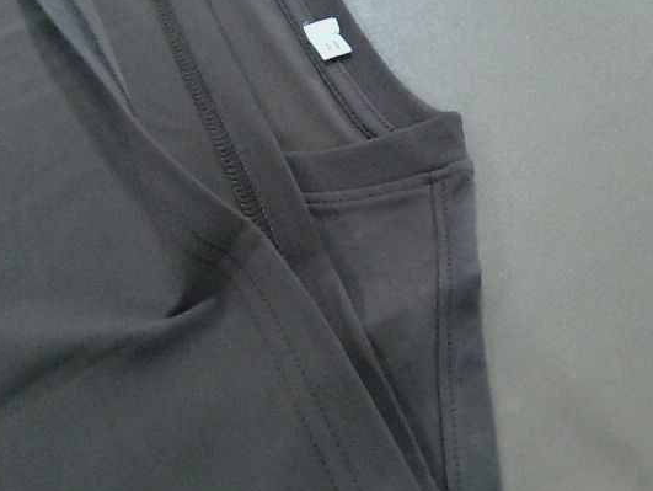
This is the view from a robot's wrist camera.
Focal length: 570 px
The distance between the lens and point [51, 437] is 7.1in.
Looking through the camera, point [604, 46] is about 8.3in away.
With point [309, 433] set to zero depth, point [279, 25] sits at 2.0in.
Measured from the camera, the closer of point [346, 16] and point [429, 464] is point [429, 464].
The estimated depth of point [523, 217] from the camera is 7.5in.
